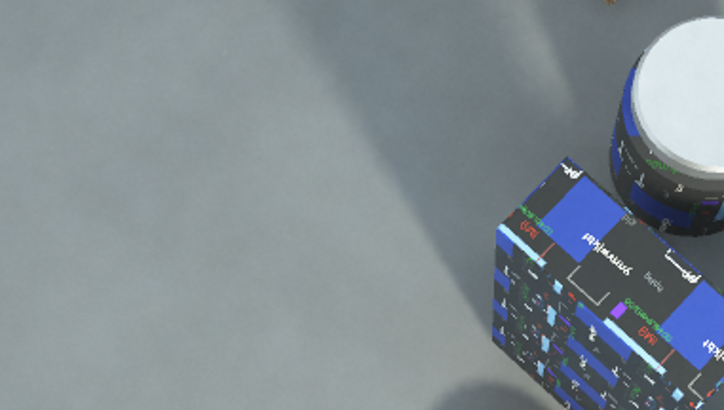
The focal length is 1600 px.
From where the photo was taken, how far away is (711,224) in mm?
764

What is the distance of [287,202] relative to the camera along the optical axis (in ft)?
2.655

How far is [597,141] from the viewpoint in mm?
807

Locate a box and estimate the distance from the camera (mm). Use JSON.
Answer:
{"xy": [610, 316], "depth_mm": 568}

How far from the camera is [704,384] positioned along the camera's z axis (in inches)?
22.00

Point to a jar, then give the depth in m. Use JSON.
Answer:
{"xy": [704, 126], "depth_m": 0.695}

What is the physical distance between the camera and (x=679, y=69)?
703mm
